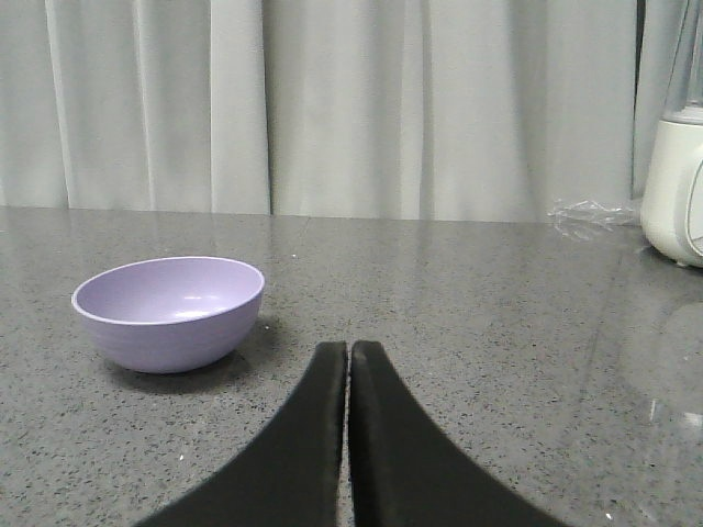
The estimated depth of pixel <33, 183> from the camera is 0.88 m.
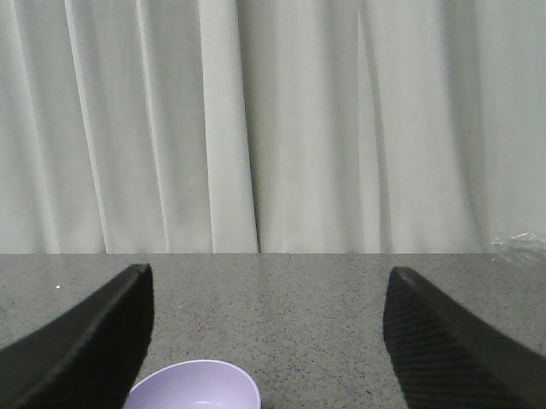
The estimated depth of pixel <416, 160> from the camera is 0.77 m.
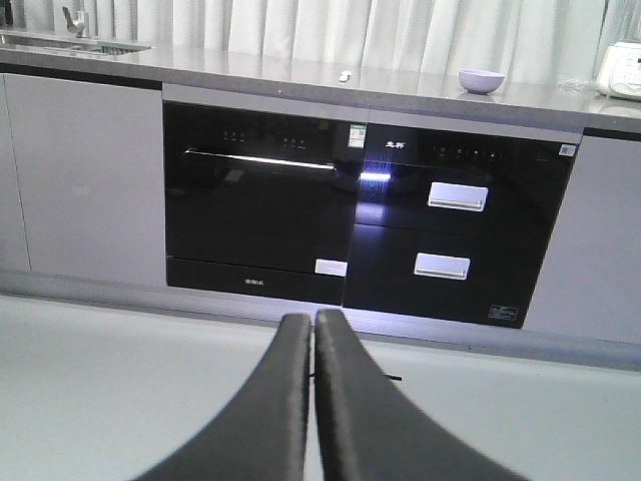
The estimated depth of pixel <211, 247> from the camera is 1.59 m.
